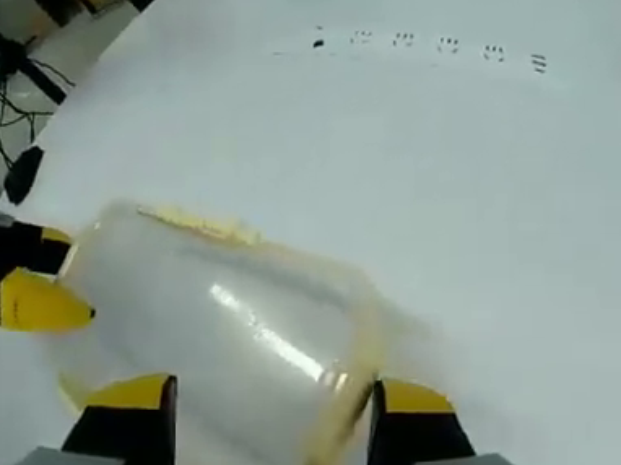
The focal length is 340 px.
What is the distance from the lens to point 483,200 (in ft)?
0.634

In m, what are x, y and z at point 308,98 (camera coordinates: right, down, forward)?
(0.000, -0.112, 0.272)

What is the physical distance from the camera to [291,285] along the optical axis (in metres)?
0.205

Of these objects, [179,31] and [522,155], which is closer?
[522,155]

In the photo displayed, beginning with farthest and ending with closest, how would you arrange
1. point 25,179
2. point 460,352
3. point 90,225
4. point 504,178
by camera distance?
point 25,179
point 90,225
point 504,178
point 460,352

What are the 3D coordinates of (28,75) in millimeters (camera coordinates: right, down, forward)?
(-665, -375, 547)

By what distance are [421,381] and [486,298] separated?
0.057 meters

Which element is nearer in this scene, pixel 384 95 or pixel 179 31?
pixel 384 95

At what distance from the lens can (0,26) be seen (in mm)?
2391

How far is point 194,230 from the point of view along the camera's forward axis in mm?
246

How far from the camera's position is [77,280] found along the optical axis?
26.5 centimetres

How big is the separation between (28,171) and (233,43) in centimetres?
36.2

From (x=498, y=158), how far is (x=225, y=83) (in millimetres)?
265

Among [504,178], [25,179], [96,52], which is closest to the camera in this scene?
[504,178]

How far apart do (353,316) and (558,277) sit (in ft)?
0.410

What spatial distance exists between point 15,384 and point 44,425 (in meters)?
0.077

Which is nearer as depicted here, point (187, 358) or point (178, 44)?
point (187, 358)

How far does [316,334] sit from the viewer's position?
0.188 metres

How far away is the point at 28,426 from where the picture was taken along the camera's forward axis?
0.688ft

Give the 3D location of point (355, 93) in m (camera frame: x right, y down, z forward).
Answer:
(0.038, -0.111, 0.260)

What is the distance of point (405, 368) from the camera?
0.168 metres

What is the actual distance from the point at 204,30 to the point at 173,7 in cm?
20.2

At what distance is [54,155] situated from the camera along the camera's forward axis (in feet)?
1.296
